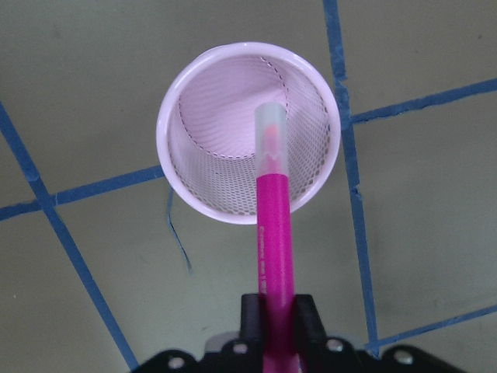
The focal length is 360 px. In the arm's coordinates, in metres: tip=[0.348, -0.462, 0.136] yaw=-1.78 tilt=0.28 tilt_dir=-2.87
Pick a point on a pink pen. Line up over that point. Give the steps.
Pink pen: at (272, 162)
Where the gripper would land: (276, 316)
Gap right in the picture ≈ 0.005 m
Gap up in the picture ≈ 0.060 m
Picture right, in the arm's axes = (cos(yaw), sin(yaw)) = (cos(-1.78), sin(-1.78)) = (-0.208, -0.978)
Picture up, in the arm's axes = (-sin(yaw), cos(yaw)) = (0.978, -0.208)
Move = gap right * picture right + gap up * picture up = 0.005 * (-0.208, -0.978) + 0.060 * (0.978, -0.208) = (0.058, -0.017) m
New position = tip + move = (0.348, -0.462) + (0.058, -0.017) = (0.406, -0.479) m
Length of the move = sqrt(0.058^2 + (-0.017)^2) = 0.060 m
Already lined up (within 0.02 m)? 0.060 >= 0.02, so no
